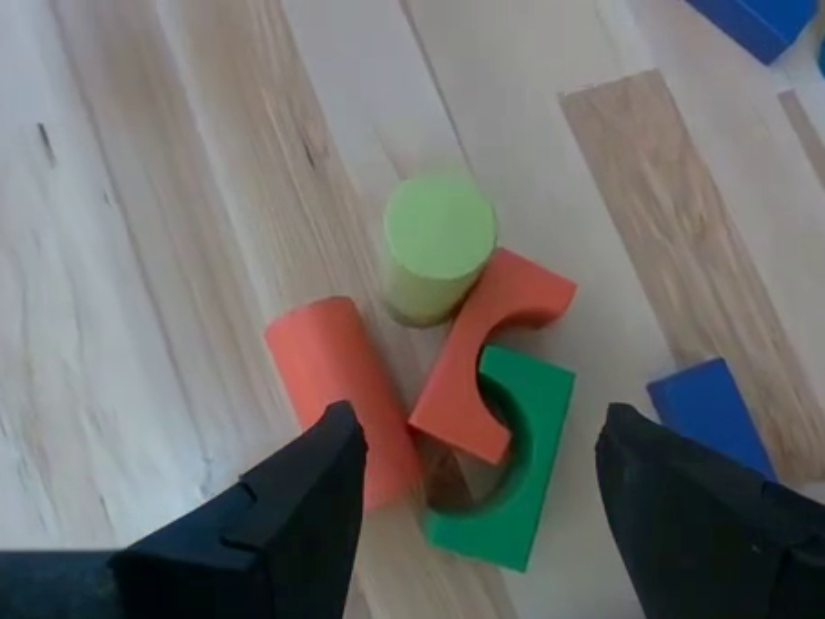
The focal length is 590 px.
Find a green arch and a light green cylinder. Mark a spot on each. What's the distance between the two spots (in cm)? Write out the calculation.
Green arch: at (514, 463), depth ≈ 18.2 cm
Light green cylinder: at (437, 237), depth ≈ 15.0 cm
Gap across the image ≈ 6.9 cm
Depth gap = 18.2 - 15.0 = 3.2 cm
Distance = √(gap across the image² + depth gap²) = √(6.9² + 3.2²) = 7.6 cm
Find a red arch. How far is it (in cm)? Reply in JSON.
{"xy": [470, 354], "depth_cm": 17.5}
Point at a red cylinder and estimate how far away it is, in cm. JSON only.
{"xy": [330, 379], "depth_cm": 17.0}
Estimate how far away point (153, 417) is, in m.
0.189
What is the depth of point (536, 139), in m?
0.223
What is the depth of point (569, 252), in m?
0.216
